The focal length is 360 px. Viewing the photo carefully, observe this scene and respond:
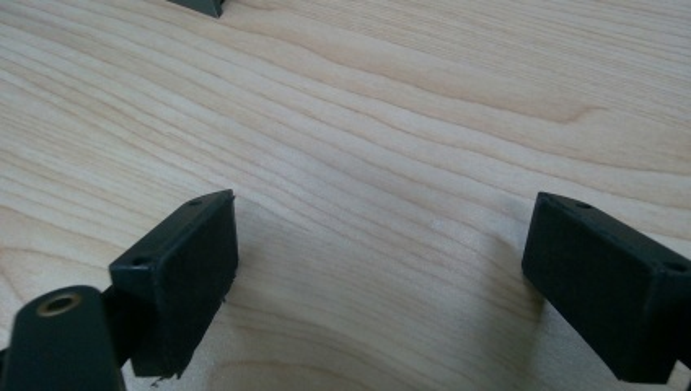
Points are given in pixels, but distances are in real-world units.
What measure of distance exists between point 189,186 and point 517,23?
0.476 feet

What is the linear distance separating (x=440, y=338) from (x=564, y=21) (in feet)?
0.462

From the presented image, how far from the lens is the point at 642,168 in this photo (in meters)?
0.115

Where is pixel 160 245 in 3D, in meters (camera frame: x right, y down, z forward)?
(-0.033, 0.009, 0.063)

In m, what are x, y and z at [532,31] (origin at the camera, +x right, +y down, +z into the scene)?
(0.077, -0.068, 0.146)

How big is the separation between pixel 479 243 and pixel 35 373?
0.099 metres

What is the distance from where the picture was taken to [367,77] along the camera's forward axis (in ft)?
0.442

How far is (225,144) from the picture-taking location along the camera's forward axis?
121 millimetres

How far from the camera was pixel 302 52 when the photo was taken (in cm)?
14.1

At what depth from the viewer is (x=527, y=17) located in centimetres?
15.0

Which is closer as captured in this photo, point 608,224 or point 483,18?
point 608,224

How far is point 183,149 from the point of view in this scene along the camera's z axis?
121 mm

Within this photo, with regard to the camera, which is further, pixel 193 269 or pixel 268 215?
pixel 268 215

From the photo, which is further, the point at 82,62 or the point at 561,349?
the point at 82,62

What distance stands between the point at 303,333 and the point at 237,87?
92 millimetres

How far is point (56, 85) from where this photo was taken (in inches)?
5.32

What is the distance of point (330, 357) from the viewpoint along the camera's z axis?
91mm

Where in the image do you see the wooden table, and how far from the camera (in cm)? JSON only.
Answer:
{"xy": [408, 123], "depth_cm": 12.5}
